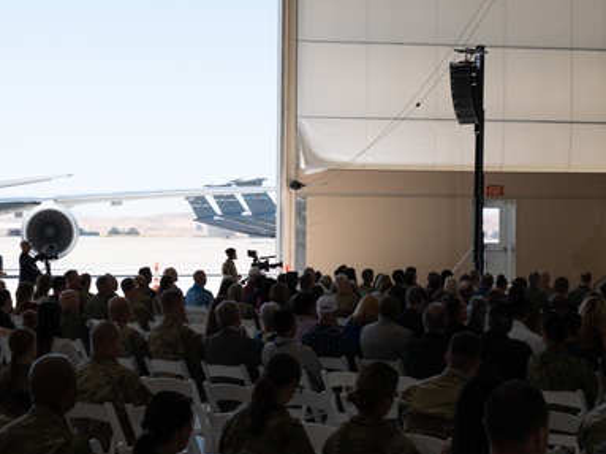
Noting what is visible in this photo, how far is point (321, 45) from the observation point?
2203 centimetres

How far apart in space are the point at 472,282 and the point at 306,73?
1053 cm

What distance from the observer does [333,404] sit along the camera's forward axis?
657cm

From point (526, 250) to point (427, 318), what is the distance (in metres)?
16.8

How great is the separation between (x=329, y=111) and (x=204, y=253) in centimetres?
3153

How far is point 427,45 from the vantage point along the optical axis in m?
22.5

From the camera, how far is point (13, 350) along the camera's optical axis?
6.35m

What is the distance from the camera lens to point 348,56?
2211 cm

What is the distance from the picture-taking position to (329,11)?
72.2ft

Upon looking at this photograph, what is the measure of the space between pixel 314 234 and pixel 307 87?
2856 millimetres

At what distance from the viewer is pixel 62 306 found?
9.47m

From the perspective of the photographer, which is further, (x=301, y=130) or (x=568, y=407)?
(x=301, y=130)

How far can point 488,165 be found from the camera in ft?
75.9

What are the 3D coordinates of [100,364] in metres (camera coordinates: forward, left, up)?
(6.28, 1.03, -0.70)

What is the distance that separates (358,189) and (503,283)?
35.4 ft

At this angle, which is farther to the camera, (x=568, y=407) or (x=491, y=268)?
(x=491, y=268)

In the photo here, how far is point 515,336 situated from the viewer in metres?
8.33

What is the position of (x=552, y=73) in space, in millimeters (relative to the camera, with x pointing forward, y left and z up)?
(23167, -4515, 2783)

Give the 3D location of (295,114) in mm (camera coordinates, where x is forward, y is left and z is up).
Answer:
(22323, 152, 1996)

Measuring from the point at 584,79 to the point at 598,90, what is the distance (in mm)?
353

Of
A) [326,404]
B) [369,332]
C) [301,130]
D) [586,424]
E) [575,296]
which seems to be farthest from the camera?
[301,130]

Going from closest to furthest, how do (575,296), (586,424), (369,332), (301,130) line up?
(586,424), (369,332), (575,296), (301,130)

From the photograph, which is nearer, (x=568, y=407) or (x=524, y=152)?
(x=568, y=407)
